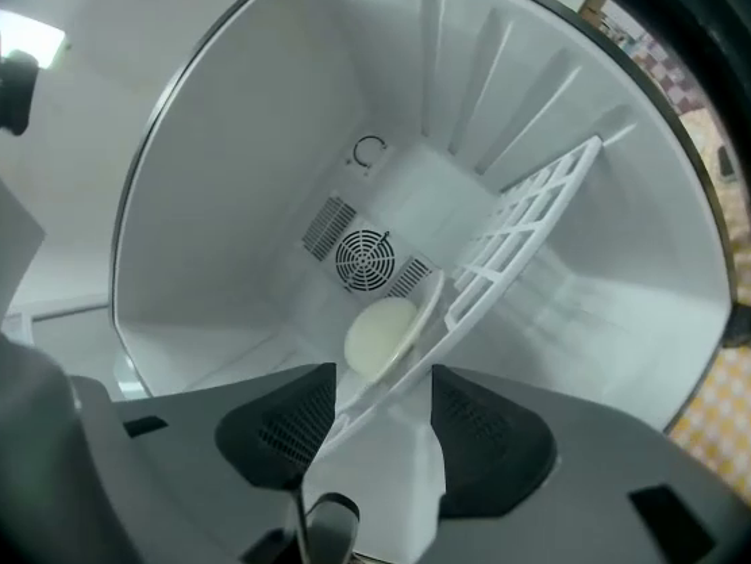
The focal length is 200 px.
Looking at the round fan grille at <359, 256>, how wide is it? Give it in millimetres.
Looks like 83 millimetres.
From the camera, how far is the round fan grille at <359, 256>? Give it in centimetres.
The camera is 27.4 centimetres from the round fan grille at <359, 256>.
